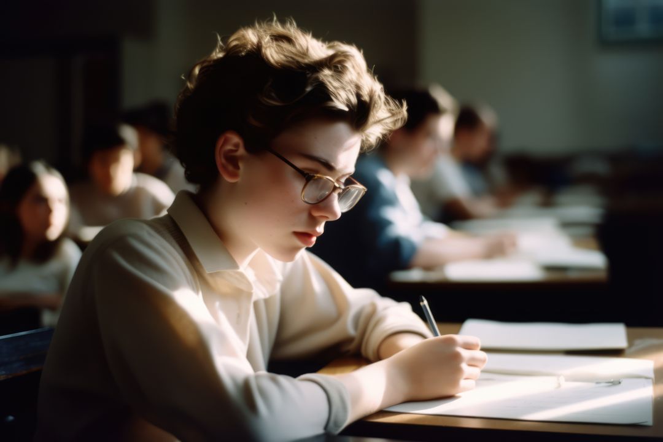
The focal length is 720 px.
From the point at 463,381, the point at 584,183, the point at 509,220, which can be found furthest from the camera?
the point at 584,183

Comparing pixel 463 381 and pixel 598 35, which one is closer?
pixel 463 381

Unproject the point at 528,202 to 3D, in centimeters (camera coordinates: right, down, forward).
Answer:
(147, -14, 538)

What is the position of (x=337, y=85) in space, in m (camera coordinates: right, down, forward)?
(0.01, -0.19, 1.03)

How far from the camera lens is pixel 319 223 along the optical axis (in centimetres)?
104

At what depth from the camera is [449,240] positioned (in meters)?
2.59

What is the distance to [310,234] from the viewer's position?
1046mm

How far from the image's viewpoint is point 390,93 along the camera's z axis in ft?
9.00

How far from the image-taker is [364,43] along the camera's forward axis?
786cm

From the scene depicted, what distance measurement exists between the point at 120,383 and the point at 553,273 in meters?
1.63

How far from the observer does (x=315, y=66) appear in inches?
41.0

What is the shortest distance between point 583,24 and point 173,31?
4352 millimetres

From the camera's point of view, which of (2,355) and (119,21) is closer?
(2,355)

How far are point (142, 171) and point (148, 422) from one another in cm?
349

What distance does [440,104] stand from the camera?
2619 millimetres

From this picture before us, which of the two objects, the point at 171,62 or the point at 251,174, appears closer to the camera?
the point at 251,174

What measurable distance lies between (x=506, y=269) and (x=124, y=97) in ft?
19.4

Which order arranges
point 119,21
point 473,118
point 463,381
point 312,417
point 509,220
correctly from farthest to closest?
1. point 119,21
2. point 473,118
3. point 509,220
4. point 463,381
5. point 312,417

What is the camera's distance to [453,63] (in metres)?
7.23

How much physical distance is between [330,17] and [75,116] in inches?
117

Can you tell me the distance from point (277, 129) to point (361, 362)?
0.46m

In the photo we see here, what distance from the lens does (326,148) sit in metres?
1.02

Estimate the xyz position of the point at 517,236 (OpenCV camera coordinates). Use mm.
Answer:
(730, 61, 2826)
